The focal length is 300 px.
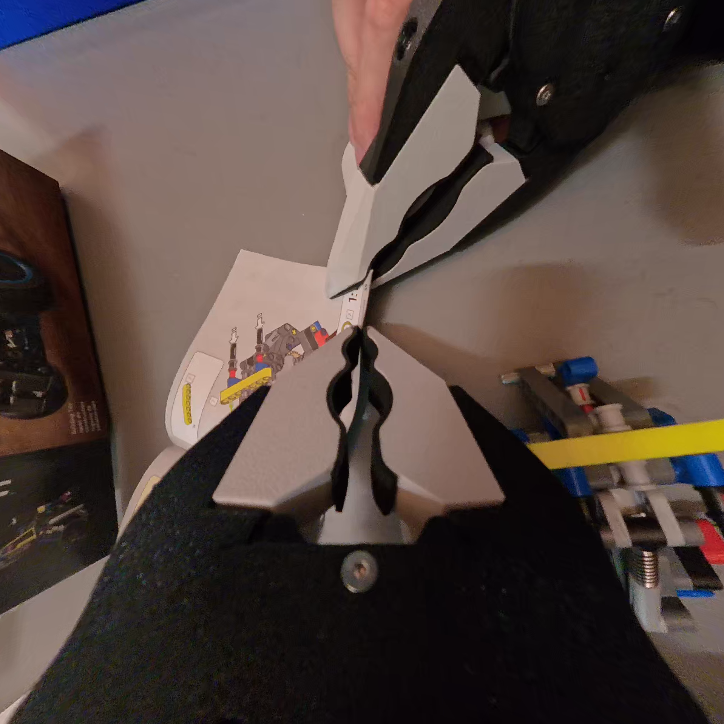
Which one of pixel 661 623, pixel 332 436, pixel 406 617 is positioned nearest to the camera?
pixel 406 617

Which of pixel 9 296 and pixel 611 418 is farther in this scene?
pixel 9 296

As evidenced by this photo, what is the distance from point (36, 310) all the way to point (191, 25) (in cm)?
21.7

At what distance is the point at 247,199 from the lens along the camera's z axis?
0.191 meters

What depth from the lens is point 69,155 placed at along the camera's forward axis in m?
0.224

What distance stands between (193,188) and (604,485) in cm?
26.3

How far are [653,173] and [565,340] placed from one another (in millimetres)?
89

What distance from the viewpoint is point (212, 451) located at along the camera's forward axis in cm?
7.5

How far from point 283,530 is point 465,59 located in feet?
0.435

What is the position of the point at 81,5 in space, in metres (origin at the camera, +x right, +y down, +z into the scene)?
(-0.203, -0.258, 0.219)

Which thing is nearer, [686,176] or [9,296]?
[686,176]

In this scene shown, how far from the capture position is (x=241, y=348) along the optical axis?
17.6 centimetres

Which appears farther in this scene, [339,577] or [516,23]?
[516,23]

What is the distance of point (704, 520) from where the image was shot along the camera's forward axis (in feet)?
0.394

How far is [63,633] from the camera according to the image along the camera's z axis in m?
0.196

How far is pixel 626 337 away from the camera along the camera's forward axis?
0.144 metres

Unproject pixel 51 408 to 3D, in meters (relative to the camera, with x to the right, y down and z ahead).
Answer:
(-0.173, 0.026, 0.170)

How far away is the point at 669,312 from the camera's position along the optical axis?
0.141m

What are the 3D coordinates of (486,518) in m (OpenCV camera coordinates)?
(0.025, 0.032, 0.062)

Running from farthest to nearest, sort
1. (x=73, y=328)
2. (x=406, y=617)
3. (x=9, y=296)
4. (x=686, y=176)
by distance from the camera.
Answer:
(x=73, y=328)
(x=9, y=296)
(x=686, y=176)
(x=406, y=617)

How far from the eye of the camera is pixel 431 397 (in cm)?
9.3

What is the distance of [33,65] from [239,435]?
1.225 ft

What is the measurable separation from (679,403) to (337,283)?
0.167 metres
